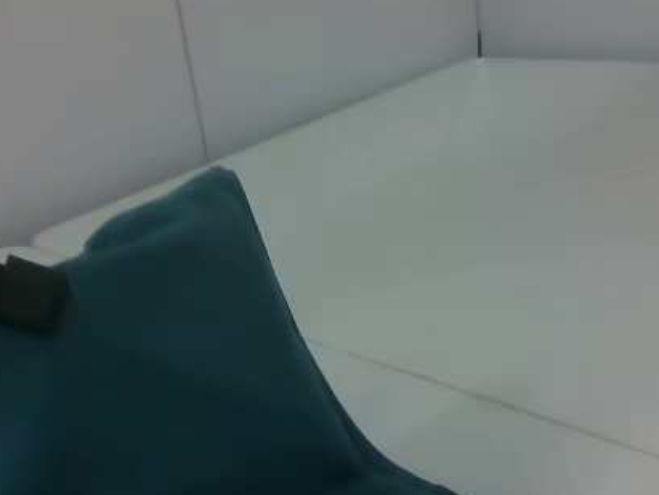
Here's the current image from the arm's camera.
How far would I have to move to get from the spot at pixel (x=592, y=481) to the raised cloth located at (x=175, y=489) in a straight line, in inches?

It comes to 6.4 inches.

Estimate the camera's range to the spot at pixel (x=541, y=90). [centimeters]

94.0 centimeters or so.

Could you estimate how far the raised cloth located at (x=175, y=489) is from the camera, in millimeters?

343 millimeters from the camera.

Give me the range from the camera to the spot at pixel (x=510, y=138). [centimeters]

The spot at pixel (x=510, y=138) sits about 82.0 centimeters away.

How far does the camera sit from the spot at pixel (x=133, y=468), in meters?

Roughly 0.338 meters from the viewpoint.

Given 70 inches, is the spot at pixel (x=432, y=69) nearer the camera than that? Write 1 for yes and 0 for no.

1

